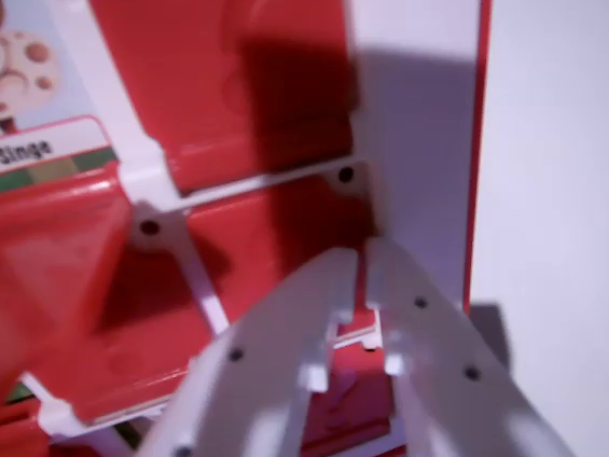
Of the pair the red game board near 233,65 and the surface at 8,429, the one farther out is the surface at 8,429.
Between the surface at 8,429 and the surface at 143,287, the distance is 0.038 m.
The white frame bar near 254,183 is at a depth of 0.050 m.
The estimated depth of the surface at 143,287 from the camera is 0.057 m.
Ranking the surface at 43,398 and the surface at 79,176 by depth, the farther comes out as the surface at 43,398.
